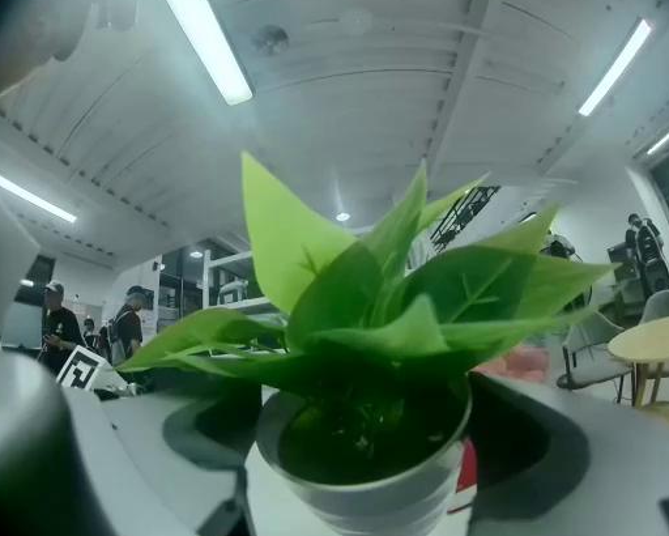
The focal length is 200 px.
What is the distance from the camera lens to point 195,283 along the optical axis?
5338 millimetres

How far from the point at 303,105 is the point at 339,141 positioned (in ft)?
1.755

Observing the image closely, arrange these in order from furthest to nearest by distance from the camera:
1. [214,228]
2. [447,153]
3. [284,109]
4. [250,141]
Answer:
[214,228] → [447,153] → [250,141] → [284,109]

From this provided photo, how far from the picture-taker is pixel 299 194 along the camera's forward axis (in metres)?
2.459

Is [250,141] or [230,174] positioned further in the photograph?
[230,174]

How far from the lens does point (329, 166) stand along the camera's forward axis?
217.5 centimetres

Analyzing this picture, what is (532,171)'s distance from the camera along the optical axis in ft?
6.432

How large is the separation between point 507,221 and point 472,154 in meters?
2.980

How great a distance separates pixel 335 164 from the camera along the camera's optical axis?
7.067 feet

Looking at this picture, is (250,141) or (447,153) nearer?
(250,141)

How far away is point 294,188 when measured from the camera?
2418 mm

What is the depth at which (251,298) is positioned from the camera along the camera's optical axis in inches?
65.81

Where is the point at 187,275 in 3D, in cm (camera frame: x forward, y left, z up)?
(509.8, 424.2, -15.7)

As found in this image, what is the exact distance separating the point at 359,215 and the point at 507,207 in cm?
342.1

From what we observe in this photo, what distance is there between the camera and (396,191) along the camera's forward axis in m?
2.273

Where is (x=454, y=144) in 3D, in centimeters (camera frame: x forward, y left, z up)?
(185.5, -135.4, 149.0)

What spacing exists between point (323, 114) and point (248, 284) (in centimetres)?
166.5

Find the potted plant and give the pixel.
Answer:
[367, 456]
